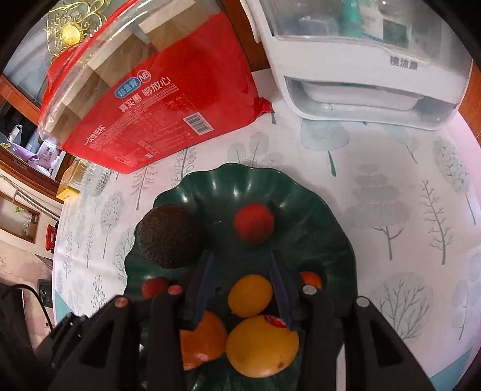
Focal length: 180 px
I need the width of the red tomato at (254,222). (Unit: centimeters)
3.3 centimetres
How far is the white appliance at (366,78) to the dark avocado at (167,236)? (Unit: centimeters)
22.3 centimetres
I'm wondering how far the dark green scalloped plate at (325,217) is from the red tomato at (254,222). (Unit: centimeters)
5.7 centimetres
